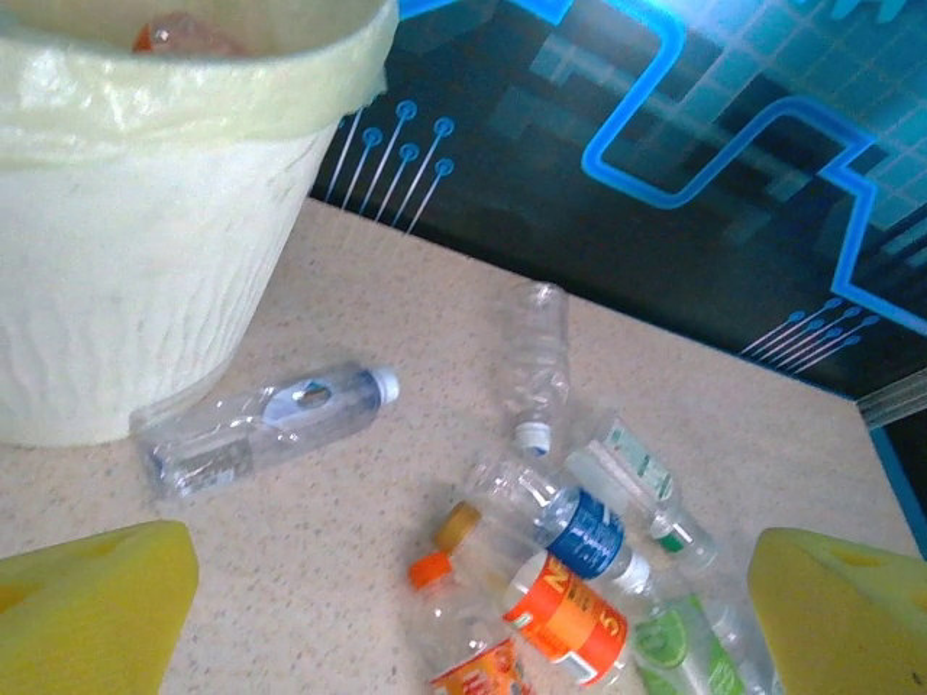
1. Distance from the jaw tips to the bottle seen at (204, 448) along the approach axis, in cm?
20.9 centimetres
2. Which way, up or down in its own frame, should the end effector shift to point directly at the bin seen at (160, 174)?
Up
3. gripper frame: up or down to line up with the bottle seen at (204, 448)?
Down
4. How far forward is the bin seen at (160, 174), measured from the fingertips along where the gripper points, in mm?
111 millimetres
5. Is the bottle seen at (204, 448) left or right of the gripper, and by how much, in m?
0.165 metres left
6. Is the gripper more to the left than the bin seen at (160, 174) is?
No
